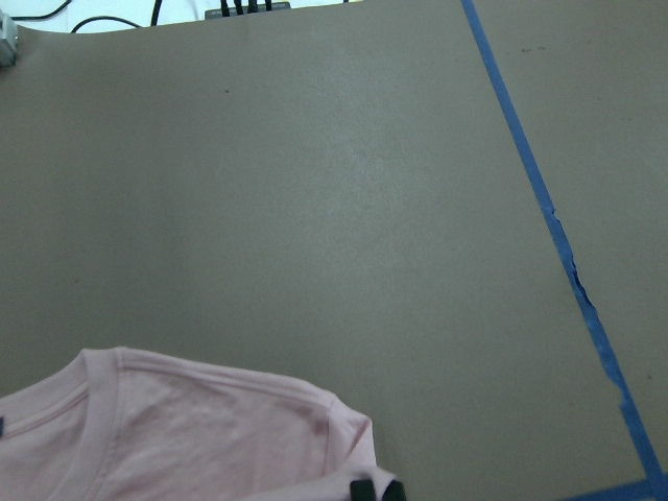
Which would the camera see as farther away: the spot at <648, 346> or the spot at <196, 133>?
spot at <196, 133>
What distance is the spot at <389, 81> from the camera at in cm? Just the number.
39
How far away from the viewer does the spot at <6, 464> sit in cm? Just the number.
27
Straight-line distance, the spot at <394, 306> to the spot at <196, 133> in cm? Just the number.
19
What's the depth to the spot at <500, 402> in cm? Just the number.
29
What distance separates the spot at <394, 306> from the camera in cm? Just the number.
31
